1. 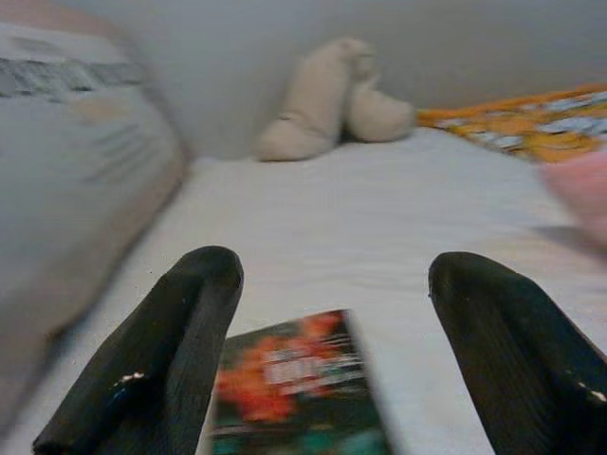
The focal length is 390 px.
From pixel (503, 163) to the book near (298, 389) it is 71.7 centimetres.
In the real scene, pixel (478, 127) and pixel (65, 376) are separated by 109.6 centimetres, point to point.
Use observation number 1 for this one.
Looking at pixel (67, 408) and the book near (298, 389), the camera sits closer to pixel (67, 408).
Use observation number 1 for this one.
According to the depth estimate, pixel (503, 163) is 81.9 centimetres from the camera.
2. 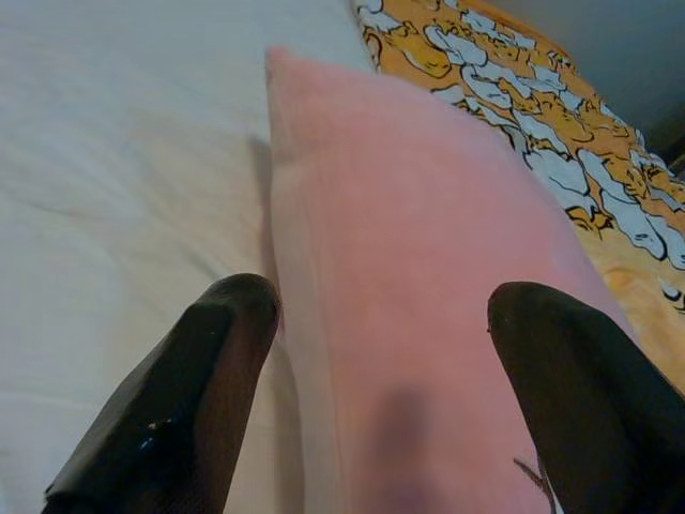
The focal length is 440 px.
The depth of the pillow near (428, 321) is 17.8 centimetres.
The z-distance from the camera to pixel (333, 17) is 68.8 centimetres.
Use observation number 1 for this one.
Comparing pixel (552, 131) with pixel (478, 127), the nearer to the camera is pixel (552, 131).
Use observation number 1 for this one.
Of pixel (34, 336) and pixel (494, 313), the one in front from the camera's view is pixel (494, 313).
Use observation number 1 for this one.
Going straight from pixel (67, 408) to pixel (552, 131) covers 111.5 centimetres.
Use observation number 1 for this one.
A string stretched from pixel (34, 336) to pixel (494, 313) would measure 49.2 centimetres.
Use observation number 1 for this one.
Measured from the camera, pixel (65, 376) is 39.0 centimetres away.
